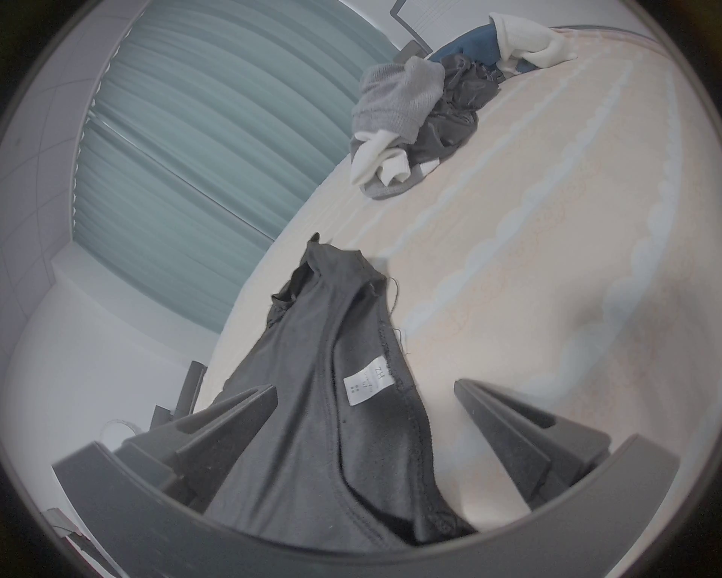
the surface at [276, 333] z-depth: 26.0cm
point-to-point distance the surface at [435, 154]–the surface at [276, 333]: 30.6cm
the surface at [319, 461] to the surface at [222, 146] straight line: 170.1cm
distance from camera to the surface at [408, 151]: 19.7cm
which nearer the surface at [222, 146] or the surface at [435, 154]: the surface at [435, 154]
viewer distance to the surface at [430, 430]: 7.6cm
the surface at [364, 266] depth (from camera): 15.8cm
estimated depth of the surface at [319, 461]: 10.1cm
